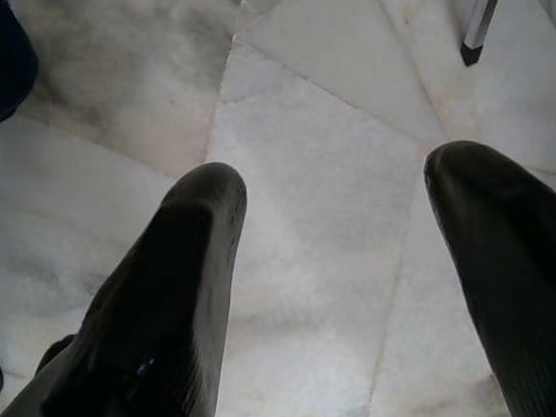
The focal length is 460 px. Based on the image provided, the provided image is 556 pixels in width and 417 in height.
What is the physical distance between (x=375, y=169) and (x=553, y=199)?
61.1 cm

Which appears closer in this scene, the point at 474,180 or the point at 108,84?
the point at 474,180

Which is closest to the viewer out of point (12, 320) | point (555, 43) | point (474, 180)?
point (474, 180)

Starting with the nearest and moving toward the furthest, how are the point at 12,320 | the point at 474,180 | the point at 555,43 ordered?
the point at 474,180
the point at 12,320
the point at 555,43

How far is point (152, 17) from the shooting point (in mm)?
628

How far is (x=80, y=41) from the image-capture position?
0.616m

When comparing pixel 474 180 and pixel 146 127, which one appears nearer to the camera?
pixel 474 180

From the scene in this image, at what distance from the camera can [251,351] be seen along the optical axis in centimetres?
65.0

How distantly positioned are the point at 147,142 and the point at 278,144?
7.24 inches

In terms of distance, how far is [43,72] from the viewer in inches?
23.94

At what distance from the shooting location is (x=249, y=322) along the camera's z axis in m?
0.649

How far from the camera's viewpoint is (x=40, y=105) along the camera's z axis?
1.996ft

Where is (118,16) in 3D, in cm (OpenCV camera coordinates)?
(-22.7, -27.2, 62.3)

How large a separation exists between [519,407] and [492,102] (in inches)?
28.25

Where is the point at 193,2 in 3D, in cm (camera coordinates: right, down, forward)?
(-12.2, -29.6, 63.6)

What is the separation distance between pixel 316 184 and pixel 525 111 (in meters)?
0.353

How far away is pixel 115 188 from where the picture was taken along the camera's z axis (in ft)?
2.040

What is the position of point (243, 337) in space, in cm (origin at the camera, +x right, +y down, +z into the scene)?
(-5.0, 18.1, 64.8)

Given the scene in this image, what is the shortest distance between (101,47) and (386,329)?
57.5cm

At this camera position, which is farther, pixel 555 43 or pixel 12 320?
pixel 555 43

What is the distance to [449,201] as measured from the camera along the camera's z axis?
0.091 metres

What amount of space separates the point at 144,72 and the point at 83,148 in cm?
13.6

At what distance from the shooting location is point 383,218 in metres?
0.675
